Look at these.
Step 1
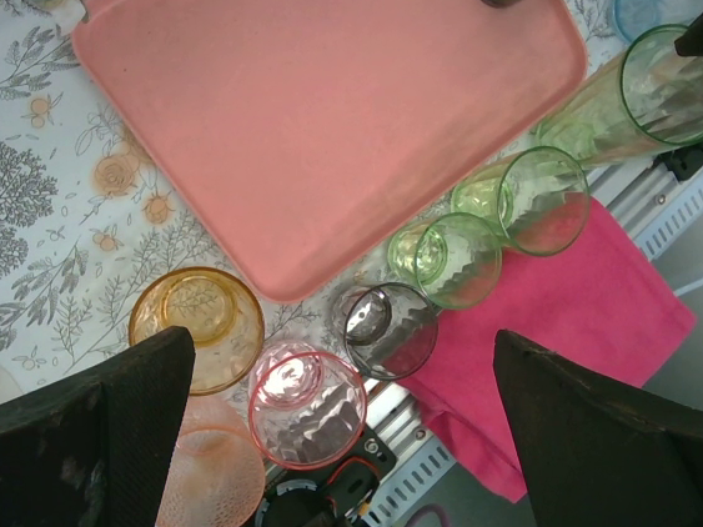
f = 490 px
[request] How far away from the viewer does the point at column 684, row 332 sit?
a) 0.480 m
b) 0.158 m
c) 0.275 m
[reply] a
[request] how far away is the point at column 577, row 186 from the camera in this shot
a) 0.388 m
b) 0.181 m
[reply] a
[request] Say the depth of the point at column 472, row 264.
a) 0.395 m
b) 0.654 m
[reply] a
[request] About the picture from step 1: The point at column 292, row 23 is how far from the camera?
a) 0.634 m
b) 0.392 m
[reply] b
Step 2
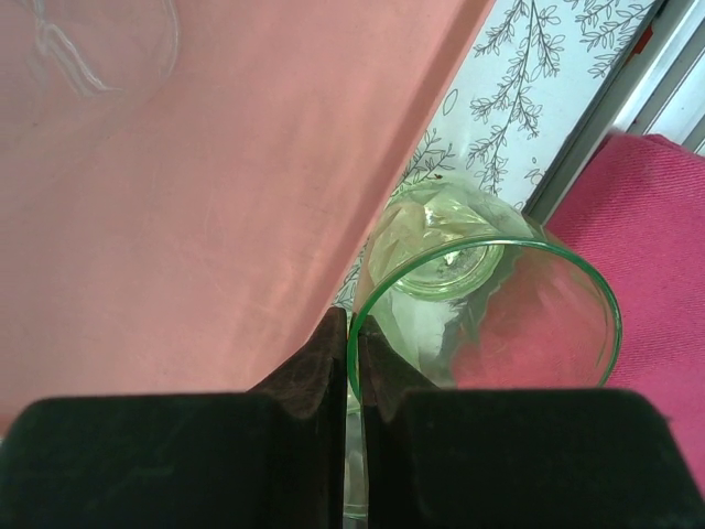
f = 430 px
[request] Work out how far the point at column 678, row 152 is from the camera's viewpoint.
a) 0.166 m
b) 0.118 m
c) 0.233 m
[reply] a
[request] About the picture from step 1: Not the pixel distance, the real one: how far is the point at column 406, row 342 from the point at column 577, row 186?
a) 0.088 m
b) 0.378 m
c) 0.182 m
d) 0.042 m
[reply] c
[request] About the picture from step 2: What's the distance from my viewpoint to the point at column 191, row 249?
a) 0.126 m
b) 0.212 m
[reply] b
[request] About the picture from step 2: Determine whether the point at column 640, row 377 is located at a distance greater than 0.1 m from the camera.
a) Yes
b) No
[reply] a
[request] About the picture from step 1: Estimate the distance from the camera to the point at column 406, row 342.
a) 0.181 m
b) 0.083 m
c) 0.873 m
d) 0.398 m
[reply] d
